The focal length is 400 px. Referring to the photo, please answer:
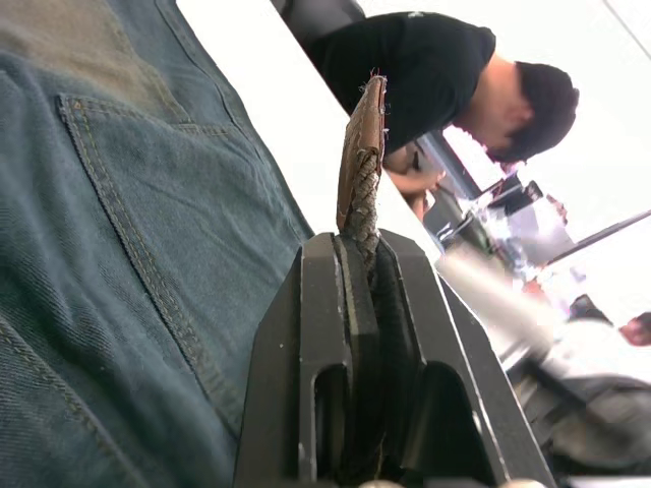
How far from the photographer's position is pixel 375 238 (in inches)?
3.23

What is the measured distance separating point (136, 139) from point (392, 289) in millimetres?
216

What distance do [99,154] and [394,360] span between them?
8.04 inches

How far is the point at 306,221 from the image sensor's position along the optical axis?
0.350 meters

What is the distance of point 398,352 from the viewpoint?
6.0cm

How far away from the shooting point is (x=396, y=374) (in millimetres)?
61

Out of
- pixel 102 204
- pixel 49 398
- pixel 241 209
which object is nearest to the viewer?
pixel 49 398

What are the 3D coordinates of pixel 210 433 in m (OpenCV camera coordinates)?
(-0.047, 0.079, 0.164)

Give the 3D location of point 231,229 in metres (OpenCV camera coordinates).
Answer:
(-0.060, -0.009, 0.265)

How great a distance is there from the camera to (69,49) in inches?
9.32

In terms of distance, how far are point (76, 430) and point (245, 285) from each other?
0.125 metres

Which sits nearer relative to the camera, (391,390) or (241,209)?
(391,390)

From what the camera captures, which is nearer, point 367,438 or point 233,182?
point 367,438

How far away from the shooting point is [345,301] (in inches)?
2.62

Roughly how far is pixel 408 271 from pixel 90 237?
159 millimetres

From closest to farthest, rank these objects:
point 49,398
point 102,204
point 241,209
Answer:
point 49,398 → point 102,204 → point 241,209

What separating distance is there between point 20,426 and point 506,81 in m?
1.039

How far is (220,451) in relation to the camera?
16.3cm

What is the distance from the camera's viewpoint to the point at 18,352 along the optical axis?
131 millimetres

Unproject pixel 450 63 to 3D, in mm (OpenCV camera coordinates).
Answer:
(279, -393, 861)

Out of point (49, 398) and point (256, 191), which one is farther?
point (256, 191)

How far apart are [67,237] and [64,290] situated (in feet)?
0.085

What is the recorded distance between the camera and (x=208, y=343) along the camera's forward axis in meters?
0.196
